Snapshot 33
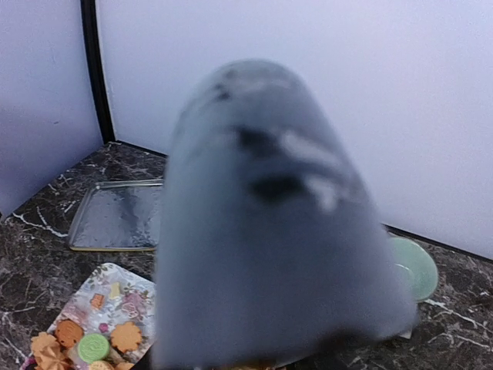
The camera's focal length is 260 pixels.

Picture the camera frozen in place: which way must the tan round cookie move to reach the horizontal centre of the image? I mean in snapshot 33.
right

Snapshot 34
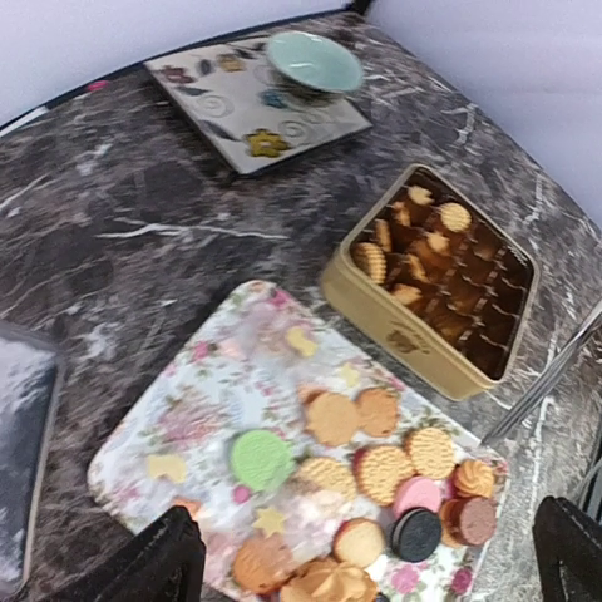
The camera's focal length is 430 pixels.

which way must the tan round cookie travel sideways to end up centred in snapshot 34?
left

